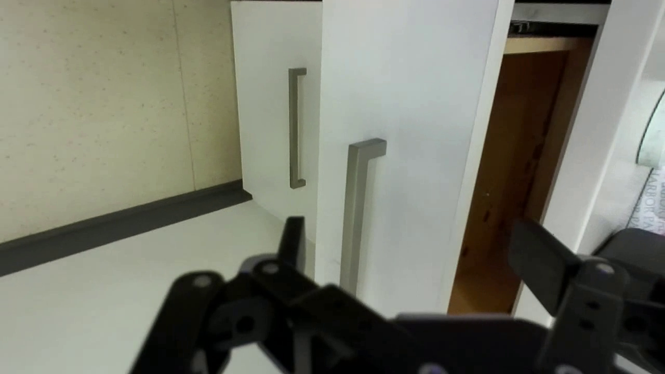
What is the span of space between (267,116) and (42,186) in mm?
464

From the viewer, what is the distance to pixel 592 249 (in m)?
0.472

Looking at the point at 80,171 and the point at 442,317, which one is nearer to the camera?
the point at 442,317

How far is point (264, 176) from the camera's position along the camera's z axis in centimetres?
94.0

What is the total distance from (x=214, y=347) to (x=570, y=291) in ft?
0.308

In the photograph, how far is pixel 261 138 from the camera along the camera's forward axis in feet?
2.975

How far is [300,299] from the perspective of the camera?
0.309 ft

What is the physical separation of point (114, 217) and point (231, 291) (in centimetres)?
87.5

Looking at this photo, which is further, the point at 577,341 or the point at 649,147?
the point at 649,147

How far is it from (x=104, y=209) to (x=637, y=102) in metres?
0.937

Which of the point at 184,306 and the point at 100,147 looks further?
the point at 100,147

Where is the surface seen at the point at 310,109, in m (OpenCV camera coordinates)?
(-0.046, -0.154, 0.749)

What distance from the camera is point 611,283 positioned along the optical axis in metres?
0.108

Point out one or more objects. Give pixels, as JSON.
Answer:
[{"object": "topmost drawer", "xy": [415, 94]}]

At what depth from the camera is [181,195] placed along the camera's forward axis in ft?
3.152

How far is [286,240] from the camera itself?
0.133 m

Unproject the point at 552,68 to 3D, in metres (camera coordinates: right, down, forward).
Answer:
(0.243, -0.133, 0.424)

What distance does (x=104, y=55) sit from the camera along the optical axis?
745 mm
